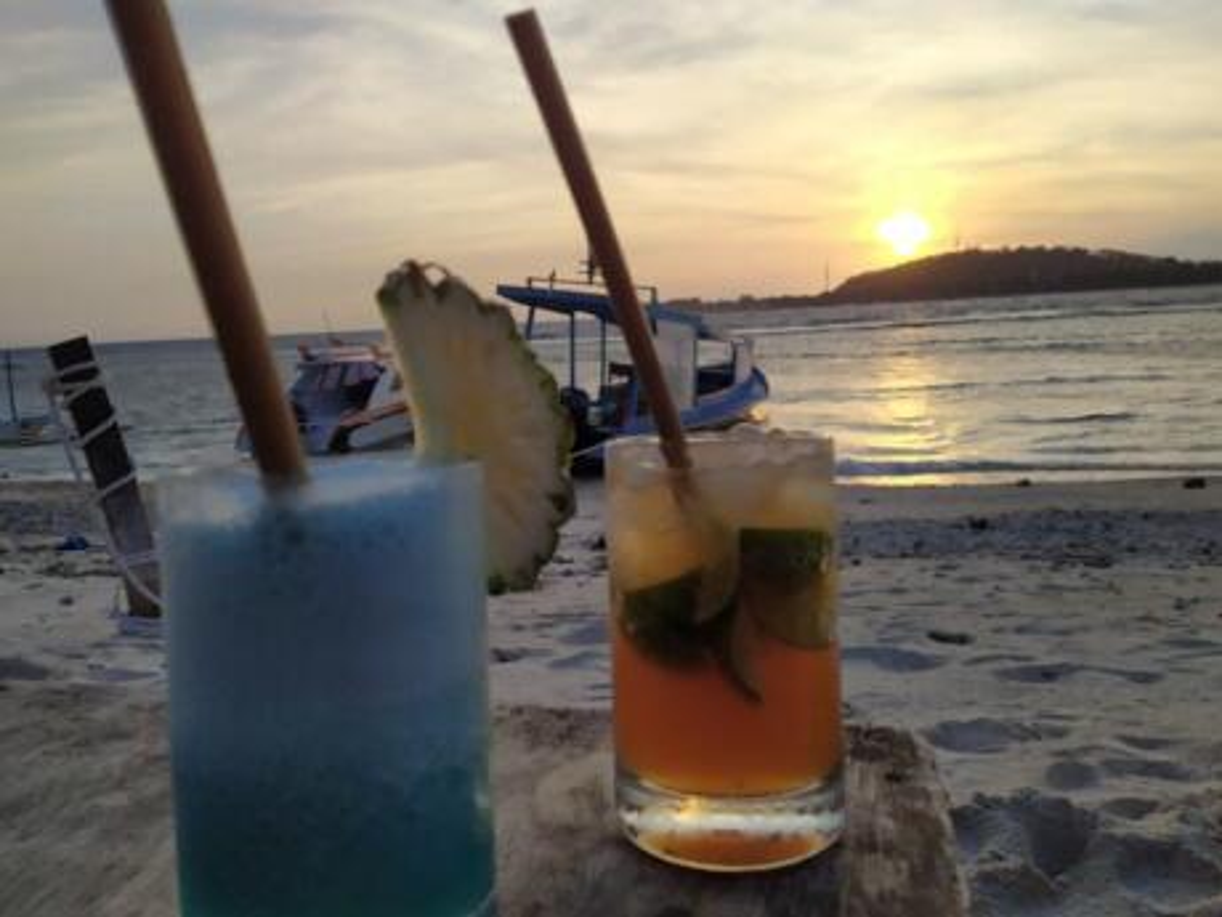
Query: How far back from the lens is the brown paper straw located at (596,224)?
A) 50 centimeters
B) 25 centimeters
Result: A
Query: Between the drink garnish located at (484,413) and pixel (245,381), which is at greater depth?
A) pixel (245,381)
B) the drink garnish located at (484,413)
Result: B
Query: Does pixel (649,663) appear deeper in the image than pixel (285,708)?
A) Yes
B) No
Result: A
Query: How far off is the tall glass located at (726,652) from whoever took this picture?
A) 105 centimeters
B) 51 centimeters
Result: B
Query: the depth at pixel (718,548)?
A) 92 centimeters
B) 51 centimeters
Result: B
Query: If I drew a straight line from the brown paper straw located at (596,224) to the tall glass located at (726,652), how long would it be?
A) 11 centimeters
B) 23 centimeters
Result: A
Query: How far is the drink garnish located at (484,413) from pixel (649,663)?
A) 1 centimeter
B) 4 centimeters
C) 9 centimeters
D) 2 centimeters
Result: C
